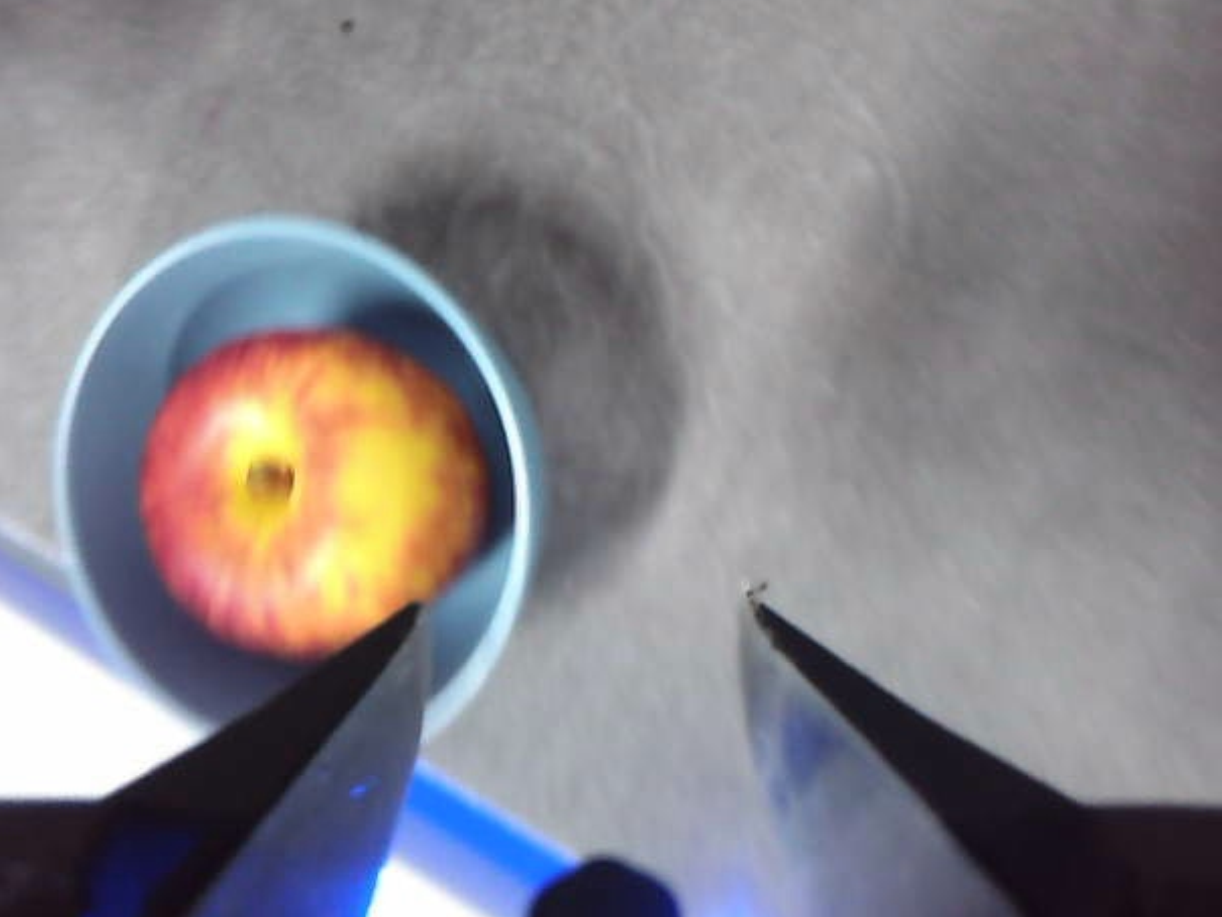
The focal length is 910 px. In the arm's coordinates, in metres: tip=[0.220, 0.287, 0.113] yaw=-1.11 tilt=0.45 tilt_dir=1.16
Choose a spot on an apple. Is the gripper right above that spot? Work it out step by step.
Apple: at (314, 471)
Spot straight below the gripper: (707, 539)
Gap right in the picture ~ -0.072 m
Gap up in the picture ~ 0.019 m
Picture right, in the arm's axes = (cos(yaw), sin(yaw)) = (cos(-1.11), sin(-1.11)) = (0.445, -0.896)
Picture up, in the arm's axes = (-sin(yaw), cos(yaw)) = (0.896, 0.445)
Move = gap right * picture right + gap up * picture up = -0.072 * (0.445, -0.896) + 0.019 * (0.896, 0.445) = (-0.015, 0.073) m
New position = tip + move = (0.220, 0.287) + (-0.015, 0.073) = (0.205, 0.360) m
Length of the move = sqrt((-0.015)**2 + 0.073**2) = 0.075 m
Lined up (within 0.02 m)? 0.075 >= 0.02, so no
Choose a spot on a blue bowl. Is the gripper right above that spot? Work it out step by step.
Blue bowl: at (255, 275)
Spot straight below the gripper: (707, 539)
Gap right in the picture ~ -0.103 m
Gap up in the picture ~ 0.064 m
Picture right, in the arm's axes = (cos(yaw), sin(yaw)) = (cos(-1.11), sin(-1.11)) = (0.445, -0.896)
Picture up, in the arm's axes = (-sin(yaw), cos(yaw)) = (0.896, 0.445)
Move = gap right * picture right + gap up * picture up = -0.103 * (0.445, -0.896) + 0.064 * (0.896, 0.445) = (0.012, 0.121) m
New position = tip + move = (0.220, 0.287) + (0.012, 0.121) = (0.232, 0.408) m
Length of the move = sqrt(0.012**2 + 0.121**2) = 0.122 m
Lined up (within 0.02 m)? 0.122 >= 0.02, so no
